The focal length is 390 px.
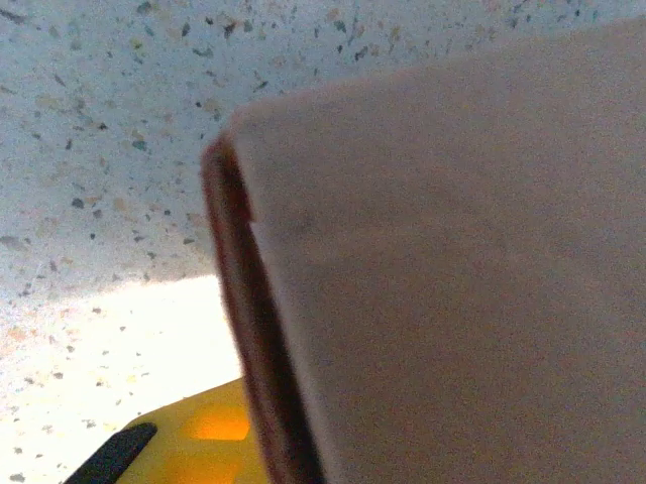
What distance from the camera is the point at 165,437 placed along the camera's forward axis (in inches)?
2.37

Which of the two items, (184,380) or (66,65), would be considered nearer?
(66,65)

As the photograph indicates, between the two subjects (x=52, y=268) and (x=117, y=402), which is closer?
(x=52, y=268)

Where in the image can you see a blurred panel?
(454, 282)

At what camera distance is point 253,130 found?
0.094 metres

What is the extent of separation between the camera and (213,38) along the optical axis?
84 mm

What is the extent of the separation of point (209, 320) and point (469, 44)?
0.106m

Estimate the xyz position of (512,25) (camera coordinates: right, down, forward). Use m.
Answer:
(0.052, -0.059, 0.106)

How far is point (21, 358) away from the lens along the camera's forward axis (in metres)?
0.102

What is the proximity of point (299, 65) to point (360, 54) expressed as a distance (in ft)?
0.052

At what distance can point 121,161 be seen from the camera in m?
0.089

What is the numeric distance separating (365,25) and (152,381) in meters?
0.116

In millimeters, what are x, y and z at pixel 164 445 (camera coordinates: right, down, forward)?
(-24, 30, 58)

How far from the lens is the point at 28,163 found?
0.273 feet

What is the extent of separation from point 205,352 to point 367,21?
0.335 feet

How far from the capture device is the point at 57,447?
0.118m

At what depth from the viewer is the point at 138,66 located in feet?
0.269

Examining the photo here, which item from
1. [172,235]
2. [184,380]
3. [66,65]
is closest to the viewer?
[66,65]
